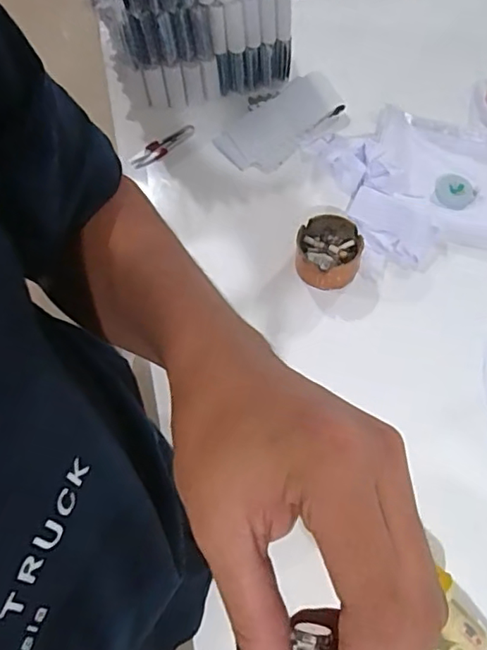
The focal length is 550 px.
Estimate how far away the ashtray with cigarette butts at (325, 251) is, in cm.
71.1
